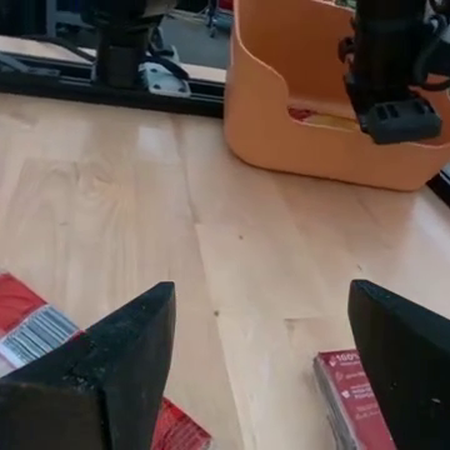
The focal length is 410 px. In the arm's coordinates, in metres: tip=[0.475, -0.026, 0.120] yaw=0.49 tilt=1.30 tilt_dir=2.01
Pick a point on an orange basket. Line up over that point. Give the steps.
Orange basket: pixel (274, 41)
Where the gripper would land: below the picture
Offset right in the picture ≈ 0.052 m
Offset up in the picture ≈ 0.430 m
Picture right, in the arm's axes = (cos(yaw), sin(yaw)) = (cos(0.49), sin(0.49)) = (0.882, 0.471)
Picture up, in the arm's axes = (-sin(yaw), cos(yaw)) = (-0.471, 0.882)
Move = offset right * picture right + offset up * picture up = 0.052 * (0.882, 0.471) + 0.430 * (-0.471, 0.882) = (-0.157, 0.404) m
Target = tip + move = (0.475, -0.026) + (-0.157, 0.404) = (0.318, 0.378) m
Length of the move = sqrt((-0.157)^2 + 0.404^2) = 0.433 m
Lined up before moving (within 0.02 m)? 0.433 >= 0.02, so no
